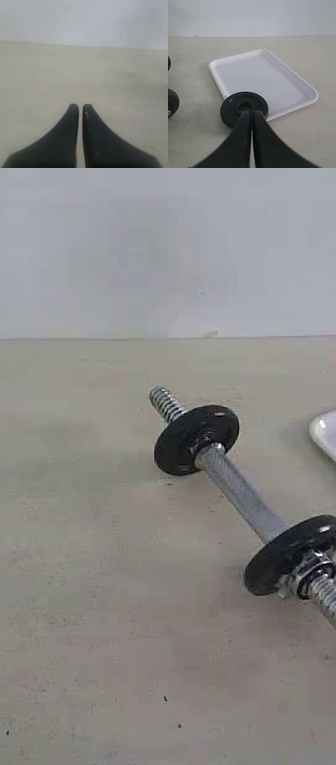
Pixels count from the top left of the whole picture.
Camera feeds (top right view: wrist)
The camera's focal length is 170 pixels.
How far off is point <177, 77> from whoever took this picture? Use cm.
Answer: Point <177, 77> sits about 46 centimeters away.
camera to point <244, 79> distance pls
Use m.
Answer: 0.45 meters, roughly.
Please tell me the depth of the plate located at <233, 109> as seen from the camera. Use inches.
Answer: It's 13 inches away.
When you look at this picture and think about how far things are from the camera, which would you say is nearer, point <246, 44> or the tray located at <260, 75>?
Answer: The tray located at <260, 75> sits closer.
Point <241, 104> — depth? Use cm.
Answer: 35 centimeters, roughly.
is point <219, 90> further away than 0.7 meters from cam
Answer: nope
